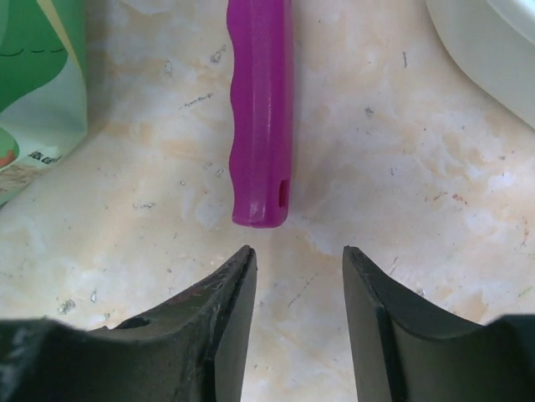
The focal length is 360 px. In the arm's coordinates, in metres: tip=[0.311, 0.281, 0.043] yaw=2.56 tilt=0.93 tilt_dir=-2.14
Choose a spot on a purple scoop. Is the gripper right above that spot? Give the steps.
Purple scoop: pixel (260, 27)
Where the gripper would land: (303, 249)
Error right in the image ≈ -0.015 m
Error up in the image ≈ 0.087 m
Image right, in the arm's axes = (cos(yaw), sin(yaw)) = (cos(2.56), sin(2.56)) = (-0.836, 0.549)
Image up, in the arm's axes = (-sin(yaw), cos(yaw)) = (-0.549, -0.836)
Move = error right × image right + error up × image up = -0.015 × (-0.836, 0.549) + 0.087 × (-0.549, -0.836) = (-0.035, -0.081) m
New position = tip + move = (0.311, 0.281) + (-0.035, -0.081) = (0.276, 0.200) m
Length of the move = √((-0.035)² + (-0.081)²) = 0.088 m
Lined up (within 0.02 m)? 0.088 ≥ 0.02, so no
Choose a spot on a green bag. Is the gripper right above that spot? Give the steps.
Green bag: pixel (22, 96)
Where the gripper would land: (303, 249)
Error right in the image ≈ -0.104 m
Error up in the image ≈ 0.058 m
Image right, in the arm's axes = (cos(yaw), sin(yaw)) = (cos(2.56), sin(2.56)) = (-0.836, 0.549)
Image up, in the arm's axes = (-sin(yaw), cos(yaw)) = (-0.549, -0.836)
Move = error right × image right + error up × image up = -0.104 × (-0.836, 0.549) + 0.058 × (-0.549, -0.836) = (0.055, -0.106) m
New position = tip + move = (0.311, 0.281) + (0.055, -0.106) = (0.366, 0.175) m
Length of the move = √(0.055² + (-0.106)²) = 0.119 m
Lined up (within 0.02 m)? 0.119 ≥ 0.02, so no
